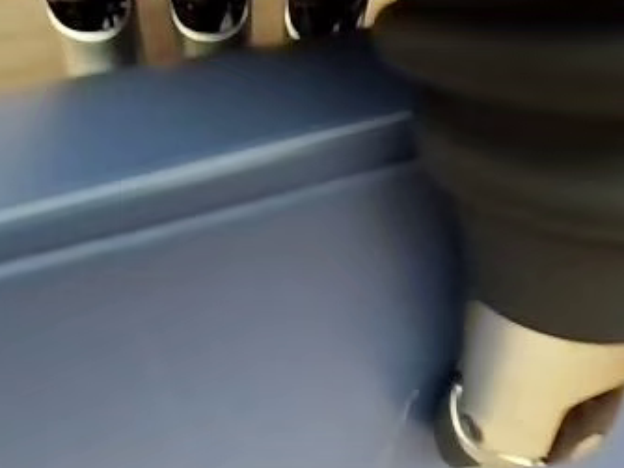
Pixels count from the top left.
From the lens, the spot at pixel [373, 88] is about 8 centimetres away.
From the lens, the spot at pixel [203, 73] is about 8 centimetres away.
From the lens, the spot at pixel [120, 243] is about 7 centimetres away.
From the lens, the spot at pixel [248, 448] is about 9 centimetres away.
